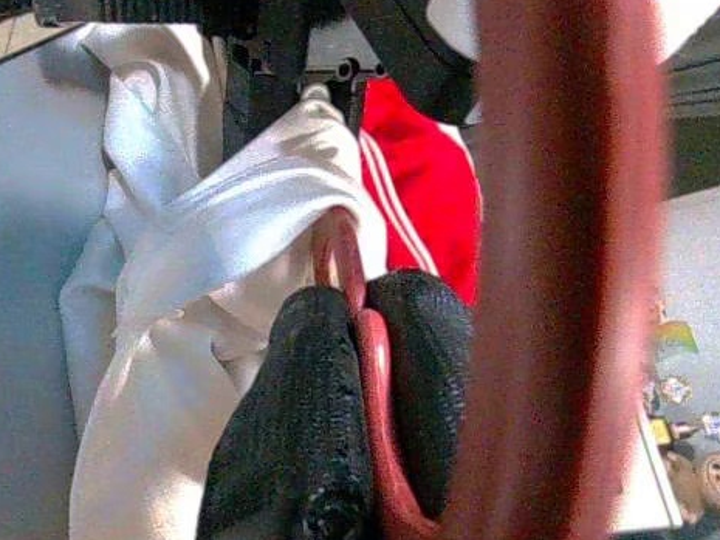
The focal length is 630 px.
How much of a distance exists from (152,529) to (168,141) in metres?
0.117

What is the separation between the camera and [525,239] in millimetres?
46

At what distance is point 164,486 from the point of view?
0.135 m

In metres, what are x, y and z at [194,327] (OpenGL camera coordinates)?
(-0.036, -0.012, -0.135)

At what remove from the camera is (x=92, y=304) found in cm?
16.8

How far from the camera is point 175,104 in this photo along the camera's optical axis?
20.1 centimetres

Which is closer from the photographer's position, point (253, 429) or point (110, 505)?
point (253, 429)

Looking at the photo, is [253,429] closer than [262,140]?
Yes

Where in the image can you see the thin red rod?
(346, 268)

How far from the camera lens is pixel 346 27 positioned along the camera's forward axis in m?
0.137

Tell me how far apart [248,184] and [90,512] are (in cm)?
8.0

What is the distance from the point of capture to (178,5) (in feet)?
0.476

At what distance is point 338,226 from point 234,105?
59mm

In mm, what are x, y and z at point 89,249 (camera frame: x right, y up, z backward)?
(-78, 6, -175)

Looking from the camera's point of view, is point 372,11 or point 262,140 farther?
point 262,140

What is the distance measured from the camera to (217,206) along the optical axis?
0.132 m

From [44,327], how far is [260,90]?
0.264 ft

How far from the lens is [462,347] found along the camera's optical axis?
2.75 inches
